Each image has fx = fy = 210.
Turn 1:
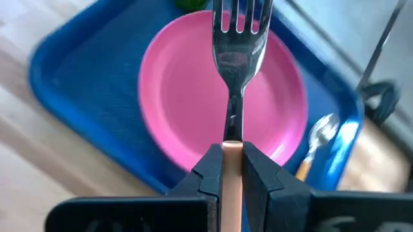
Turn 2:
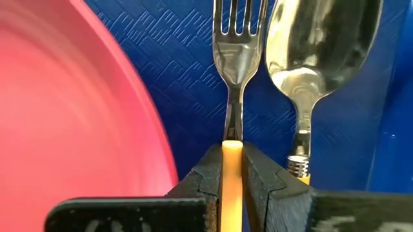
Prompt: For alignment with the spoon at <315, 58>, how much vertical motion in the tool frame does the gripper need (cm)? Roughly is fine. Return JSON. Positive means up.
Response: {"up_cm": 5}

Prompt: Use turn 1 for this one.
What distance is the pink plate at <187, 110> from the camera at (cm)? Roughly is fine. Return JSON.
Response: {"estimate_cm": 29}

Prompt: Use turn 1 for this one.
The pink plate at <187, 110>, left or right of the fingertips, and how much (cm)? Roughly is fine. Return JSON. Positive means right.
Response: {"right_cm": -4}

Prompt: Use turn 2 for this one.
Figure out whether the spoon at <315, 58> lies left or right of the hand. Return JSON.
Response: {"estimate": "right"}

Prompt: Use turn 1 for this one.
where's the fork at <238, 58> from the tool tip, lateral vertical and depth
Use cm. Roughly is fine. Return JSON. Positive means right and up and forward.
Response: {"right_cm": 0, "up_cm": 5, "forward_cm": 2}

